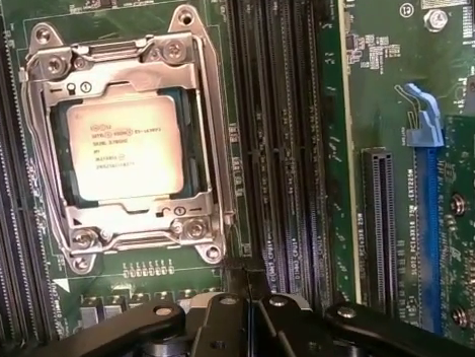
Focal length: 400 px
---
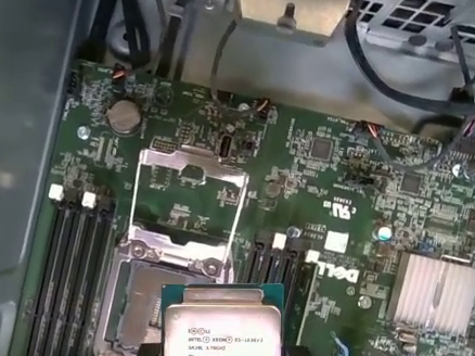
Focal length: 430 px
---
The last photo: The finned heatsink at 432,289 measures 4 cm across.
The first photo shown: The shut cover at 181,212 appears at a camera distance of 16 cm.
